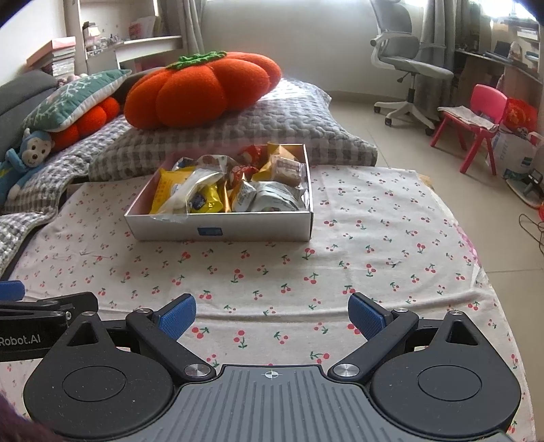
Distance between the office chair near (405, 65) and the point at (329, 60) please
The real-world distance between the office chair near (405, 65) and the point at (329, 60) is approximately 80.0 cm.
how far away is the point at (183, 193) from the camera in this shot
Measured from the camera, the point at (183, 193) is 30.6 cm away.
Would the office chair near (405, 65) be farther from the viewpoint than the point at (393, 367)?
Yes
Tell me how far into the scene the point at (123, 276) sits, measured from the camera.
Along the camera's viewing axis, the point at (123, 276) is 29.3 cm out.
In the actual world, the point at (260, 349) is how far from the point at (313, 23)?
In the real scene, the point at (260, 349) and the point at (313, 23) are separated by 233.9 cm, point to point.
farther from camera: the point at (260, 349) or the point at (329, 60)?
Out of the point at (260, 349) and the point at (329, 60), the one further from the camera is the point at (329, 60).
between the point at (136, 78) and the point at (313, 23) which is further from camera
Of the point at (136, 78) and the point at (313, 23), the camera is farther from the point at (313, 23).
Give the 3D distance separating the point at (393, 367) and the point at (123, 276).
Straight-line distance, the point at (393, 367) to the point at (123, 276): 33.3 cm.
